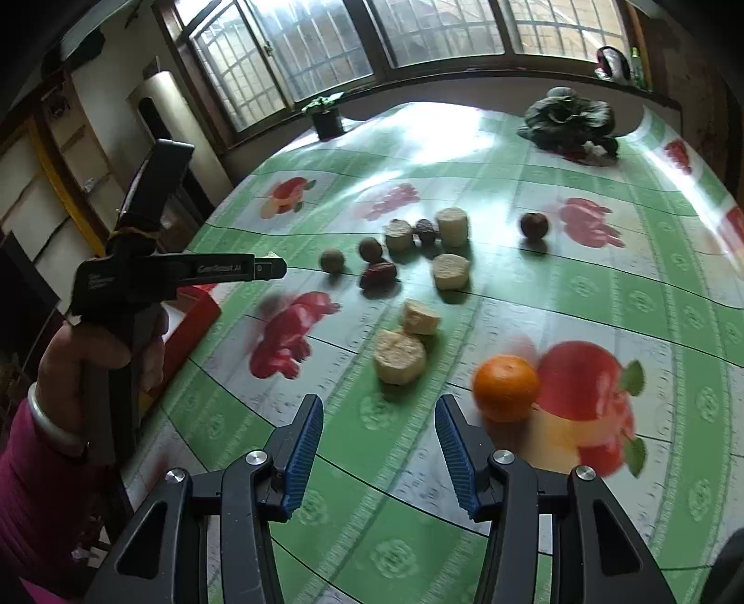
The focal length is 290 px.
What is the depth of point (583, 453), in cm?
10.3
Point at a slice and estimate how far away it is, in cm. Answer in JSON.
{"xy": [399, 359], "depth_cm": 15.6}
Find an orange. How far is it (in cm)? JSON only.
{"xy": [505, 384], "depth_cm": 11.6}
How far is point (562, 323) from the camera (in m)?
0.151
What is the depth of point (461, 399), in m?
0.145
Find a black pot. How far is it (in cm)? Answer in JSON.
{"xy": [326, 122], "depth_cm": 45.0}
